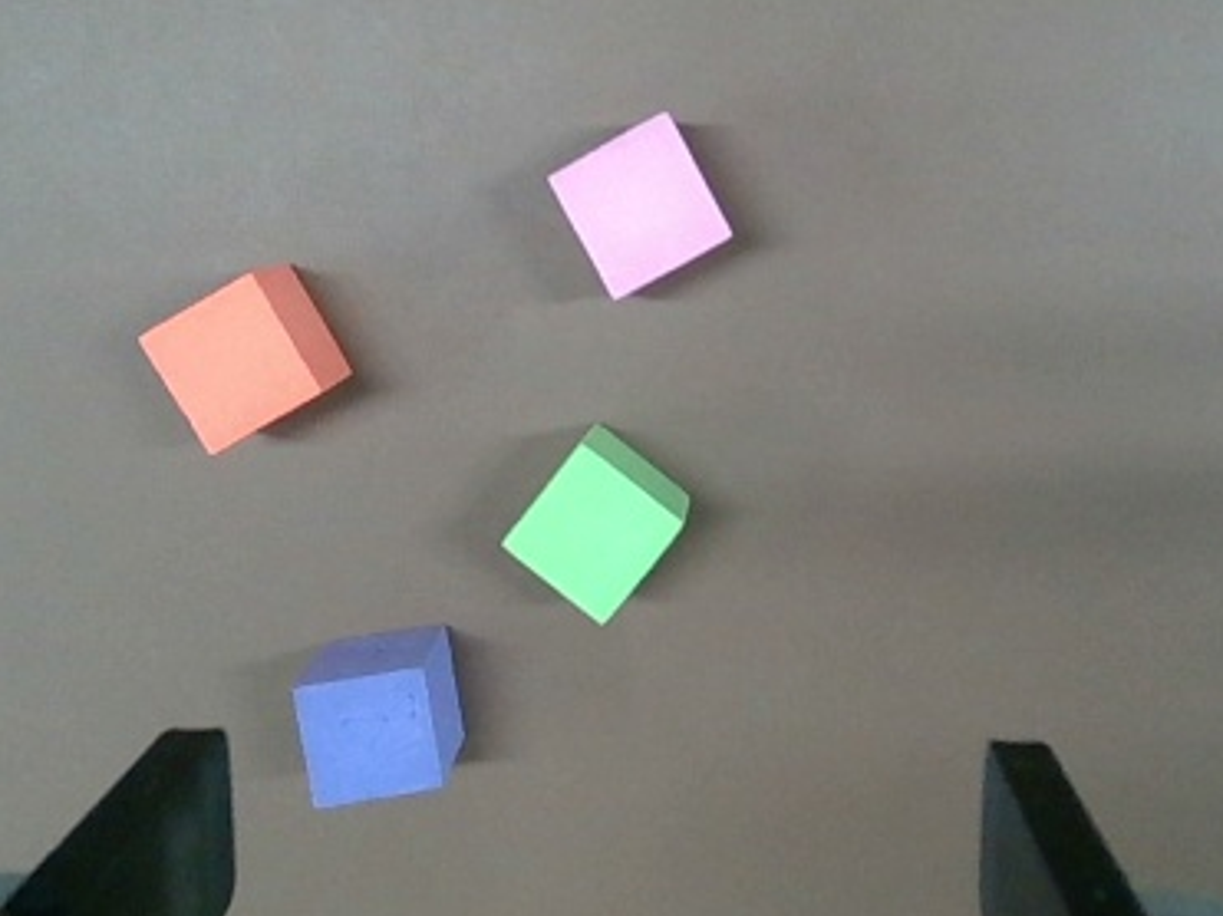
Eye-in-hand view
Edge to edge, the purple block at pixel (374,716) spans 8 centimetres.
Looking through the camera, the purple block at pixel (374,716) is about 59 centimetres away.
